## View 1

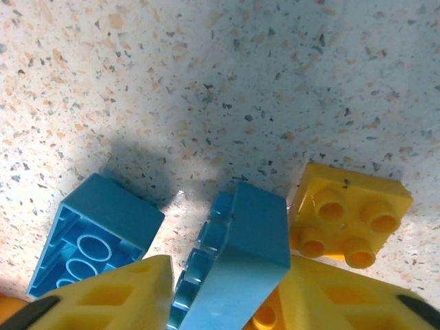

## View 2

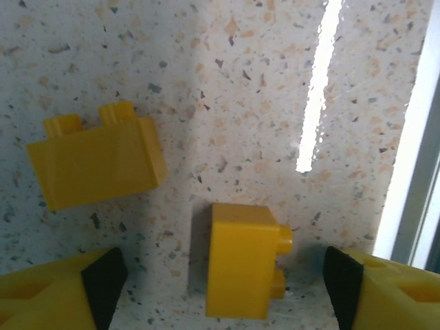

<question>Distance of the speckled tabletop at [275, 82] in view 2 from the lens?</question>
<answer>about 8.1 cm</answer>
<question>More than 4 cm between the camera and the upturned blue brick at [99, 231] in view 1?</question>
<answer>yes</answer>
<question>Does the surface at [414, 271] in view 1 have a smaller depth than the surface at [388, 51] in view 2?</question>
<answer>no</answer>
